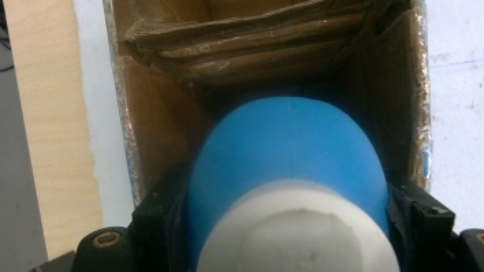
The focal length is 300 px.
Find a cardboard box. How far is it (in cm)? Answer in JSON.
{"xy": [211, 52], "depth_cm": 14.3}
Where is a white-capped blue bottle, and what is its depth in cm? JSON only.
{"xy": [294, 264], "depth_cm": 5.4}
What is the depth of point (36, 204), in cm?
106.0
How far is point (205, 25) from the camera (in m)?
0.108
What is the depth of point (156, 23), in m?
0.128
